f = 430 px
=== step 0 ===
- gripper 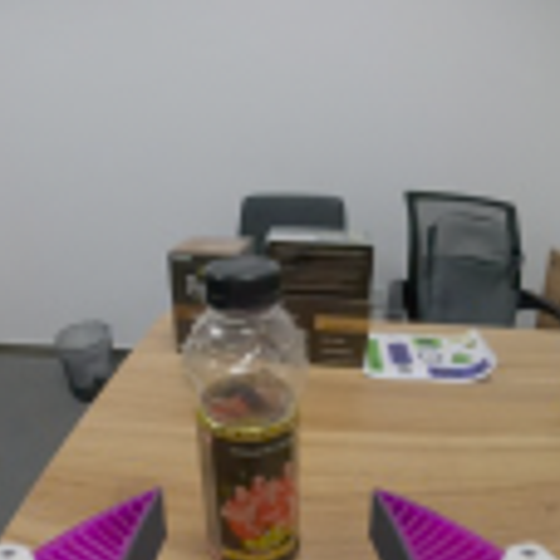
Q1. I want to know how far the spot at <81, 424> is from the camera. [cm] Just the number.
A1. 43

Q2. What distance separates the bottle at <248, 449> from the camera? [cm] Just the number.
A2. 23

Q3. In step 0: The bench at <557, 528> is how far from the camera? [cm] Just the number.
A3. 28

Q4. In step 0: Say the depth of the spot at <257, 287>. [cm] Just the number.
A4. 21

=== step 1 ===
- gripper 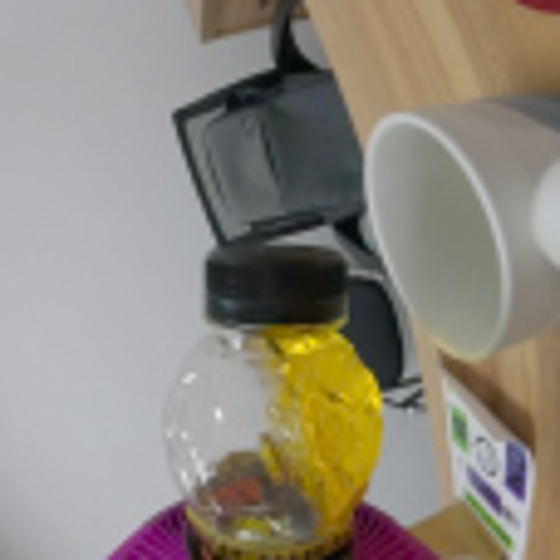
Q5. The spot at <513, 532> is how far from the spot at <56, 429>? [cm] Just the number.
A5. 164

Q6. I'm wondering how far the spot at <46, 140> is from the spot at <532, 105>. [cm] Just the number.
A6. 156

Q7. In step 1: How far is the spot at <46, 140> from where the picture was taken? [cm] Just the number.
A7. 131

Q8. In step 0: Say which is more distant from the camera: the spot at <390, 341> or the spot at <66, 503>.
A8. spot at <390, 341>

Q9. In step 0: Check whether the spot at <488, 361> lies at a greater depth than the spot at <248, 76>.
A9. no

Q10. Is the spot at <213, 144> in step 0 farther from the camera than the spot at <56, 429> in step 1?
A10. yes

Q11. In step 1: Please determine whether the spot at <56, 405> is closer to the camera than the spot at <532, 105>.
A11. no

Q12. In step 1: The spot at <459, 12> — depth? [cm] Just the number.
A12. 18

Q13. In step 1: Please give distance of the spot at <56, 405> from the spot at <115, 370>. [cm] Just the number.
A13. 30

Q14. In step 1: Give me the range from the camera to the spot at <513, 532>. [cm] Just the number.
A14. 29

